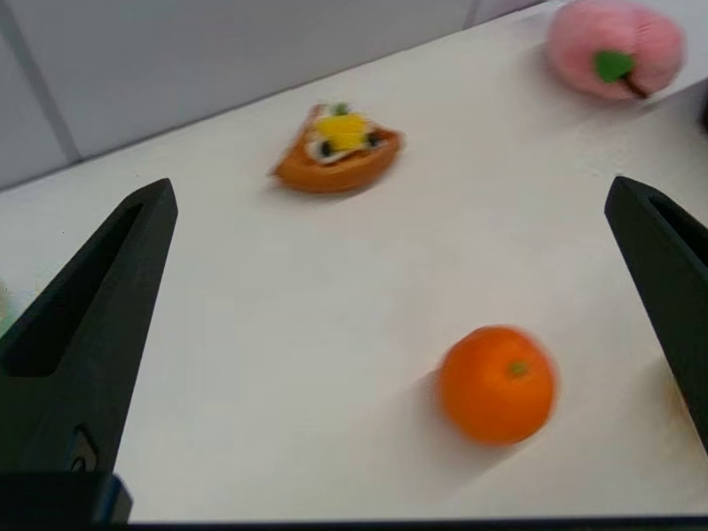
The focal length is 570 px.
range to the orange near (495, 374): 34.9 centimeters
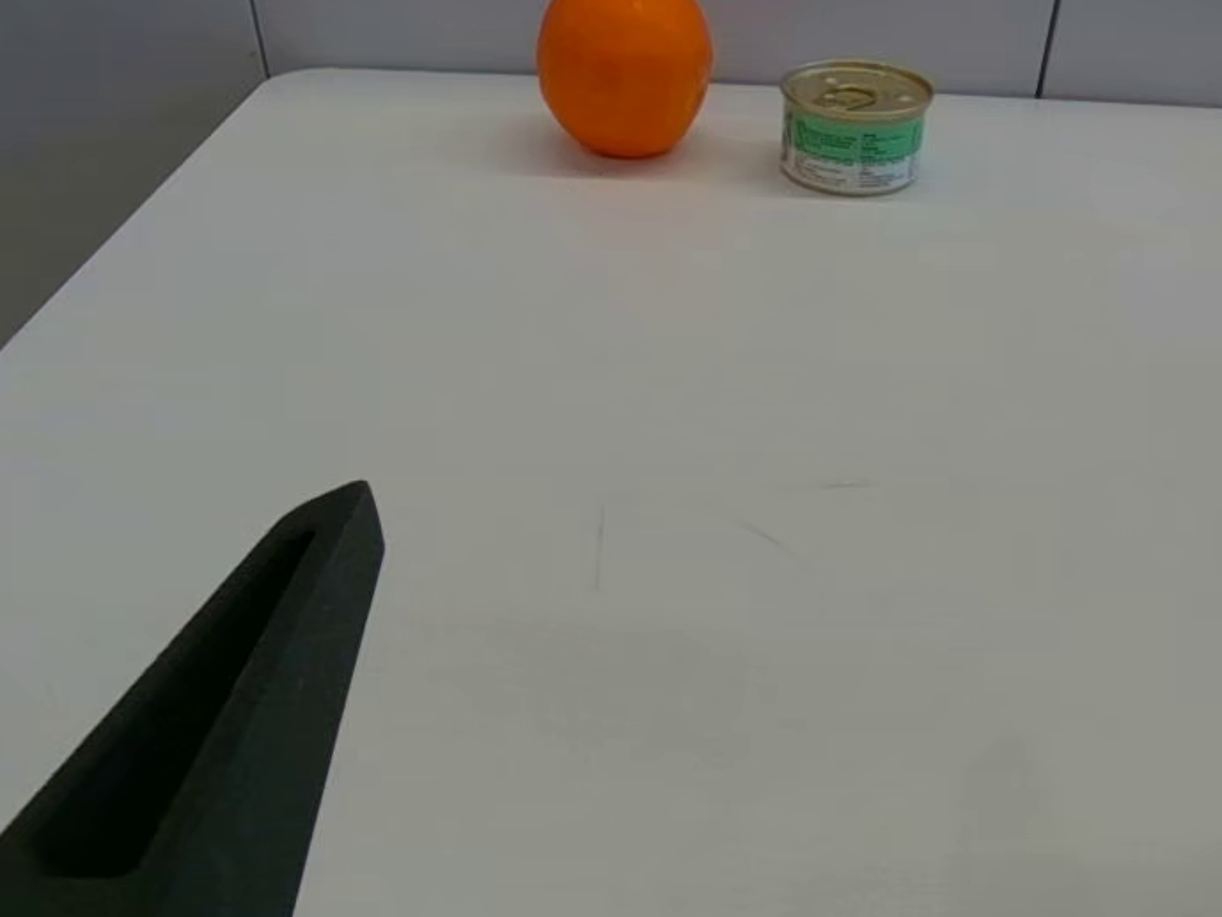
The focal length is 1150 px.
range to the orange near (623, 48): 46.6 centimeters
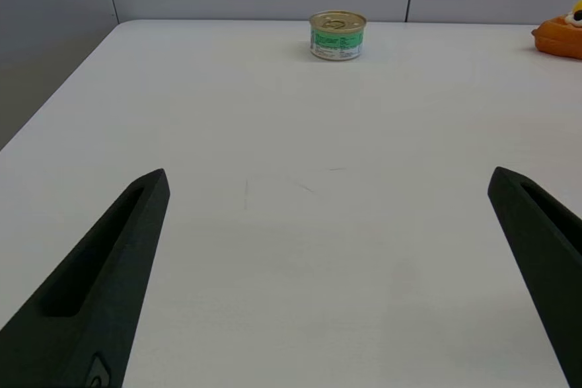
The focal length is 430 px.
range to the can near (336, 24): 48.1 centimeters
